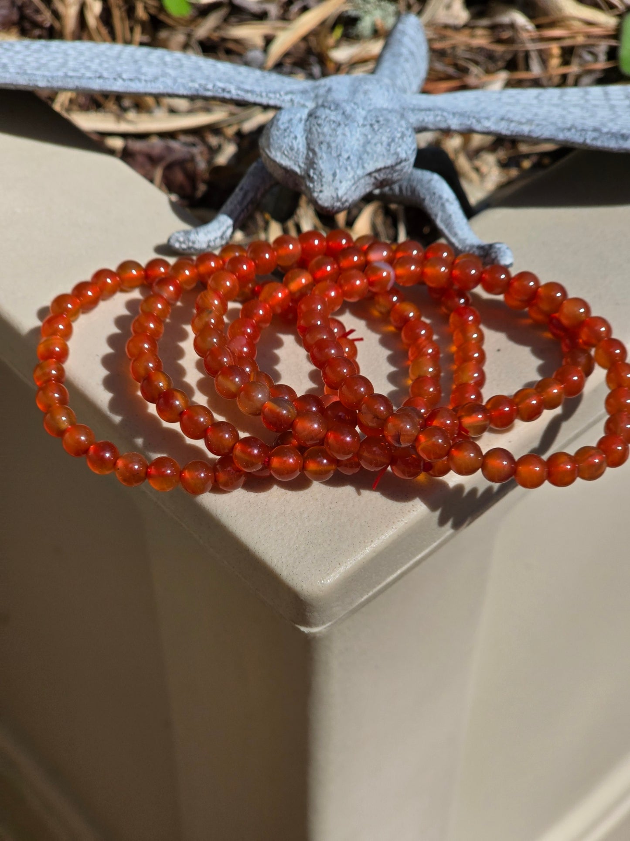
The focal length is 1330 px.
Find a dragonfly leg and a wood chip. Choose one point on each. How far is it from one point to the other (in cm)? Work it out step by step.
Dragonfly leg: pixel (444, 213), depth ~ 27.9 cm
Wood chip: pixel (144, 121), depth ~ 35.0 cm
Offset across the image ~ 8.0 cm
Depth offset = 35.0 - 27.9 = 7.1 cm
Total distance = sqrt(offset across the image**2 + depth offset**2) = sqrt(8.0**2 + 7.1**2) = 10.7 cm
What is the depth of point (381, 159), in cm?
26.4
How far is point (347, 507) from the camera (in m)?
0.239
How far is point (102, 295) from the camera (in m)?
0.266
